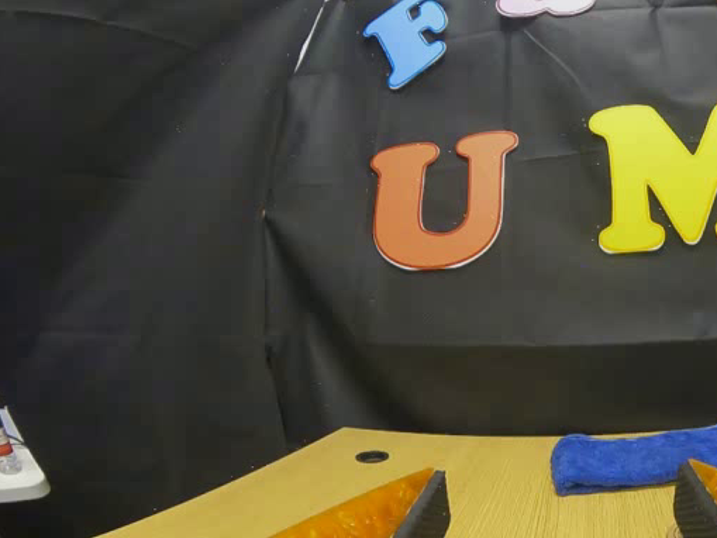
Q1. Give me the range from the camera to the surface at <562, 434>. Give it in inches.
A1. 26.0 in

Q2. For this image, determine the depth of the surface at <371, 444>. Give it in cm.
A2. 75.3 cm

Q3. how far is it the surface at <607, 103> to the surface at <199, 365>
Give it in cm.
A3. 101.1 cm

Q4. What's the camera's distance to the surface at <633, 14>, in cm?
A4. 67.1 cm

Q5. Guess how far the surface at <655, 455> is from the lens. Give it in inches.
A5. 17.2 in

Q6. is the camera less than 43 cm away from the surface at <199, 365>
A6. nope

